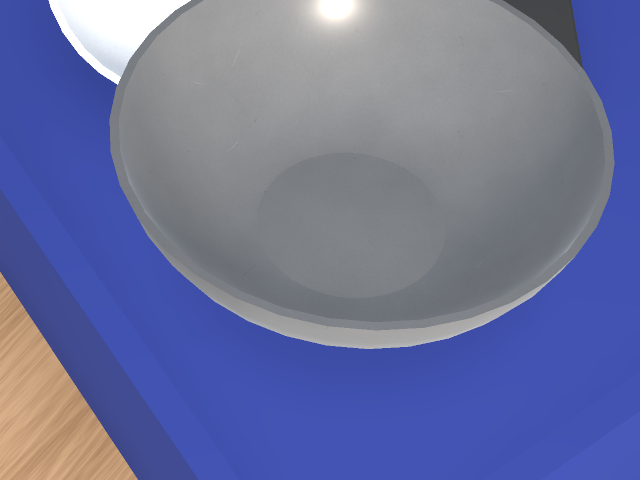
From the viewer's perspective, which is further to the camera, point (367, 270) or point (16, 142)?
point (16, 142)

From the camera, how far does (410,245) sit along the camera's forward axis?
0.51 m

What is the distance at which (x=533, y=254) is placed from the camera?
488 mm

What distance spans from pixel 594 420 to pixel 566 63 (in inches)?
6.34

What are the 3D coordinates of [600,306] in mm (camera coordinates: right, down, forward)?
(101, 24, 532)

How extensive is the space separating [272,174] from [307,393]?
0.261 feet

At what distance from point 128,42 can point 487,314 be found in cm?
20.4

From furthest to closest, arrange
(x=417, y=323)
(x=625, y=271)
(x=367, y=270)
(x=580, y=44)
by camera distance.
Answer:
(x=580, y=44)
(x=625, y=271)
(x=367, y=270)
(x=417, y=323)

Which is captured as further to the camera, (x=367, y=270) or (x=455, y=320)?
(x=367, y=270)

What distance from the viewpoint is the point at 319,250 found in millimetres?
509

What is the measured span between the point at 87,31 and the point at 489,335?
190 mm

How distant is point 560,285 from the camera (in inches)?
21.09

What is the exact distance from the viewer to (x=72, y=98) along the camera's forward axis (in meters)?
0.57

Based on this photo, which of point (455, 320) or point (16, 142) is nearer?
point (455, 320)

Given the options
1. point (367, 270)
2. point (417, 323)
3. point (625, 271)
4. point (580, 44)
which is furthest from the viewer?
point (580, 44)

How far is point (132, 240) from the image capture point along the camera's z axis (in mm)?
541

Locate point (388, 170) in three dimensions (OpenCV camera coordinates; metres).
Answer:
(0.025, -0.025, 0.534)

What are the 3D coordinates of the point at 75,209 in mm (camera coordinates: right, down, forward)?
(-91, -11, 546)

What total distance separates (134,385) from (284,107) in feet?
0.58

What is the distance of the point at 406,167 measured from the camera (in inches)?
21.09

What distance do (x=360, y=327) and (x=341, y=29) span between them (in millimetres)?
152

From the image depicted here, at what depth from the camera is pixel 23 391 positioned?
20.28 inches

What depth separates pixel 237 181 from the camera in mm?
524
